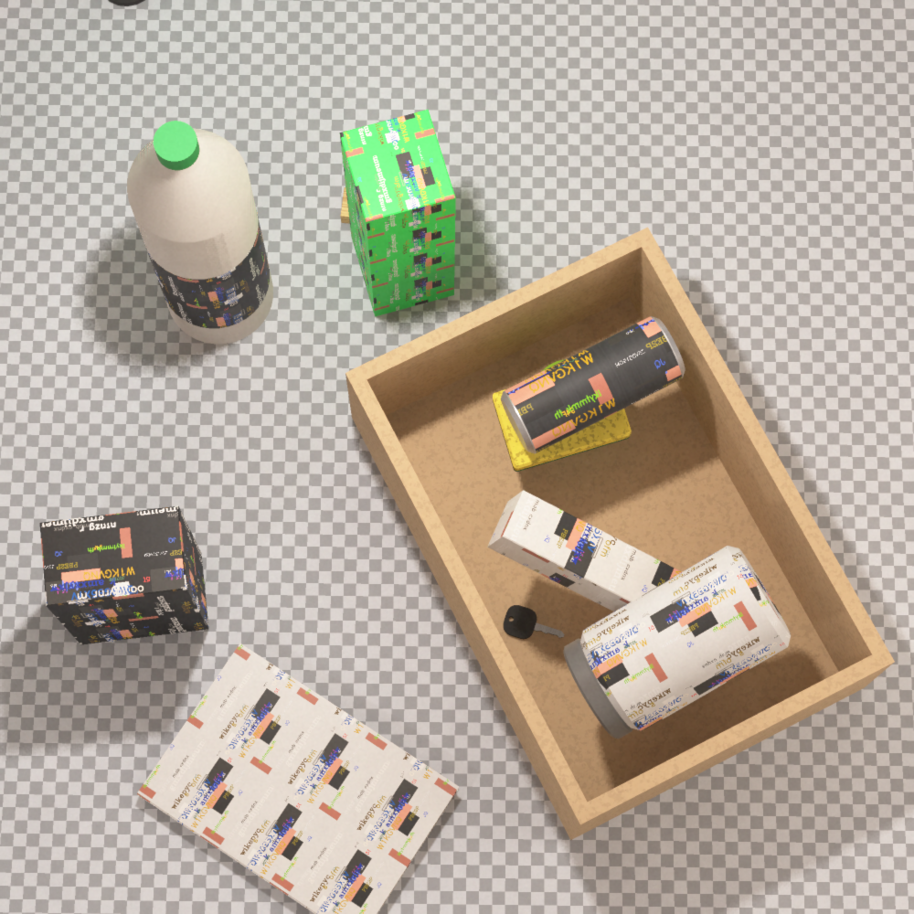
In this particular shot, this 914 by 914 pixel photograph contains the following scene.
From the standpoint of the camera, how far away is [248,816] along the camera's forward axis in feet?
5.46

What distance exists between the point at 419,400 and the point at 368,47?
31.6 cm

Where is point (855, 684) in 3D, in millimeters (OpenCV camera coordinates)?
(293, 167, 1605)

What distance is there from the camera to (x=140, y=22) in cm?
185.2

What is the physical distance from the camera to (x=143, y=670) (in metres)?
1.71

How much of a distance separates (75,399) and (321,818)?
39.5 cm

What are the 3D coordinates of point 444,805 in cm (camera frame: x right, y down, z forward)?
(-0.9, 26.7, 166.6)

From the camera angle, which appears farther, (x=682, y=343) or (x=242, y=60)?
(x=242, y=60)

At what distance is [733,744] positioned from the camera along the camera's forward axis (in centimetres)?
157.4

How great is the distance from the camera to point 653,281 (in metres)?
1.69

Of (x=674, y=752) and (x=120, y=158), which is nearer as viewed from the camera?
(x=674, y=752)

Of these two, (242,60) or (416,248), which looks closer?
(416,248)

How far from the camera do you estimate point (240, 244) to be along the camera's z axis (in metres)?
1.60

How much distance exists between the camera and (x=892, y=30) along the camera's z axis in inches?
73.01

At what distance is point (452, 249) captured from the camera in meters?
1.68

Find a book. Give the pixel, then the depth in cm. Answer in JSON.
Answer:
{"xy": [297, 790], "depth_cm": 166.9}

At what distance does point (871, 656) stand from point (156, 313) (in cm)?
63.8

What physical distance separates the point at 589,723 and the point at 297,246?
0.46m
